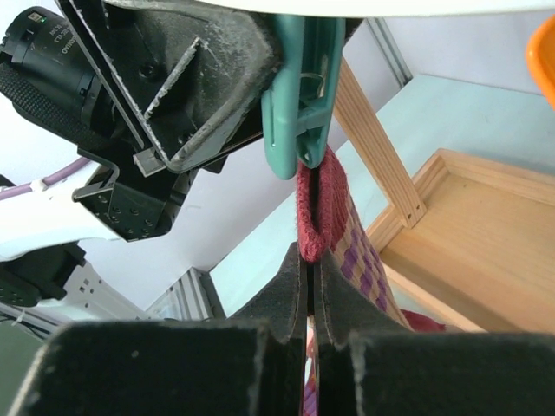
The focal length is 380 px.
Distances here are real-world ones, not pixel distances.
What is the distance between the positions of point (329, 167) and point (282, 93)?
43 millimetres

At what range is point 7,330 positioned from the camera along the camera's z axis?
866 mm

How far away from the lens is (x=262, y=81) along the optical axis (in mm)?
100

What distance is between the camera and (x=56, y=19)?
0.225m

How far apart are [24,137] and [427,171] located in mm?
722

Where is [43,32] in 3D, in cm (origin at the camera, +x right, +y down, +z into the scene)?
(-12.8, -9.7, 21.8)

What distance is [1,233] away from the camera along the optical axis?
1.211 ft

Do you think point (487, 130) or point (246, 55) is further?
point (487, 130)

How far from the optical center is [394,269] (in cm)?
57.7

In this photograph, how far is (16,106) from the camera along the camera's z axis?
23.8cm

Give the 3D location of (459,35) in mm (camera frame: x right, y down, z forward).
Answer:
(349, -331, 682)

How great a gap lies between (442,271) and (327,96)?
48.4 centimetres

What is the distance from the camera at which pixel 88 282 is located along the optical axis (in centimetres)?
50.3

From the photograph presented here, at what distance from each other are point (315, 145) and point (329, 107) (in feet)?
0.054

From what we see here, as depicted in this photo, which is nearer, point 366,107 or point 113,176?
point 113,176

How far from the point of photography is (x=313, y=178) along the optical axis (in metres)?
0.136
